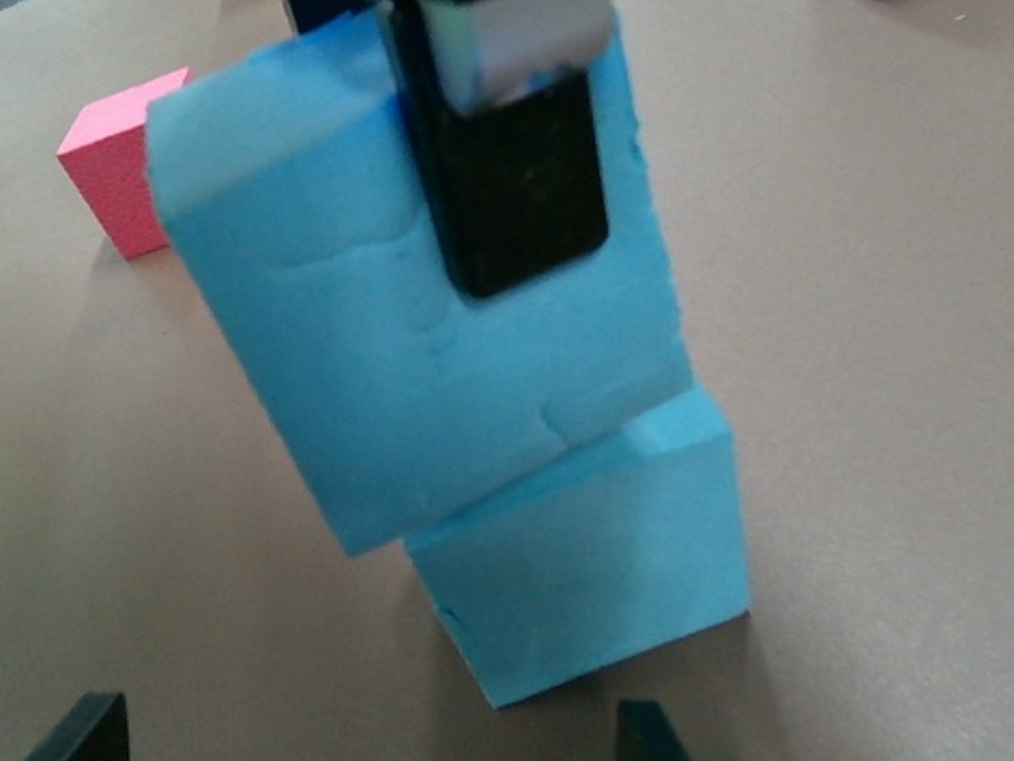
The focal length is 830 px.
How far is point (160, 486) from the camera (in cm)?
28.3
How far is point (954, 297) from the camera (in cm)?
23.4
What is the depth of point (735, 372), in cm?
24.0
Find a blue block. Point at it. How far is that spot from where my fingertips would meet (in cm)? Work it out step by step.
Where the fingertips would meet: at (380, 716), depth ≈ 16.4 cm
Blue block: at (609, 555), depth ≈ 16.5 cm
Ahead = object depth − fingertip depth = 16.5 − 16.4 = 0.1 cm
Right of the fingertips ≈ 4.5 cm
Down from the fingertips ≈ -3.2 cm
Distance = √(ahead² + right² + down²) = √(0.1² + 4.5² + (-3.2)²) = 5.5 cm
